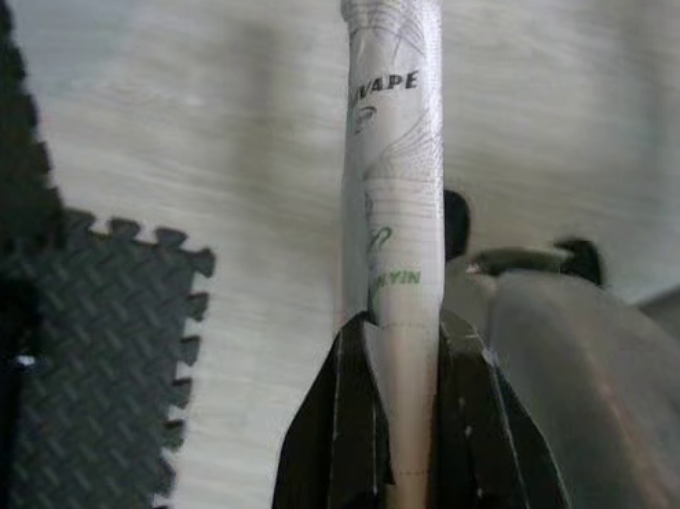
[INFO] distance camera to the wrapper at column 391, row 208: 109mm
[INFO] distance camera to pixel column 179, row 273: 677mm
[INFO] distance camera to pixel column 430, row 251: 103mm
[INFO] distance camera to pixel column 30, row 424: 702mm
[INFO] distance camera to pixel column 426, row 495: 81mm
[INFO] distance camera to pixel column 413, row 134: 117mm
